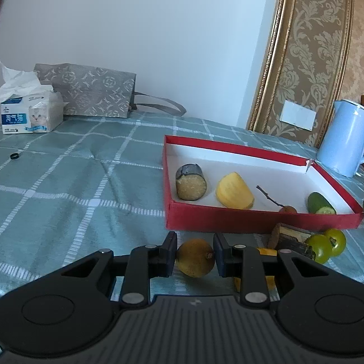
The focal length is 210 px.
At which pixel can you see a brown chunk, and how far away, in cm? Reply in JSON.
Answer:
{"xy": [288, 241], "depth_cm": 17.5}

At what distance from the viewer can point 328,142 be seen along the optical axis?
542 mm

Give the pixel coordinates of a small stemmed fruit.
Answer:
(288, 209)

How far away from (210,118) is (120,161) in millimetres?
598

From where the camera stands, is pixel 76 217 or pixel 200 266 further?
pixel 76 217

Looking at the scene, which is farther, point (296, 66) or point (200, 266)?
point (296, 66)

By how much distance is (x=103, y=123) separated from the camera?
1.492 feet

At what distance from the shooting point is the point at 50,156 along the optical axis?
0.931 ft

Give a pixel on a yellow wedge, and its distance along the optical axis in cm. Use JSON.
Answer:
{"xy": [235, 191], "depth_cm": 24.4}

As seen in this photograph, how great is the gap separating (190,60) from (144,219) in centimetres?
70.5

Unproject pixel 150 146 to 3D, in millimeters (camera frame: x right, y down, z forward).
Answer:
(-59, -65, 381)

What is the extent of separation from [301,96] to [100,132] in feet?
2.48

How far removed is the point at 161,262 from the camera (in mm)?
100

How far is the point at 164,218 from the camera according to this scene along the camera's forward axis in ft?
0.71

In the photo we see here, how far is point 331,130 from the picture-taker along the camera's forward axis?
53.6 cm

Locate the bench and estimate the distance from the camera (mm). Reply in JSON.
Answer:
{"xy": [57, 190], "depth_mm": 216}

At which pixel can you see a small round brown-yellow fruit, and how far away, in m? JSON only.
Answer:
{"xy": [195, 261], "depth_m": 0.129}

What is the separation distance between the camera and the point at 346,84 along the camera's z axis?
0.71 meters

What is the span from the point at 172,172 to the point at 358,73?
3.682 feet

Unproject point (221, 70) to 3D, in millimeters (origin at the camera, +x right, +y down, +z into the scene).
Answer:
(149, -436, 724)

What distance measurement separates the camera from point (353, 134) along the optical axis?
0.47m

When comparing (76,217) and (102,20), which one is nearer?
(76,217)
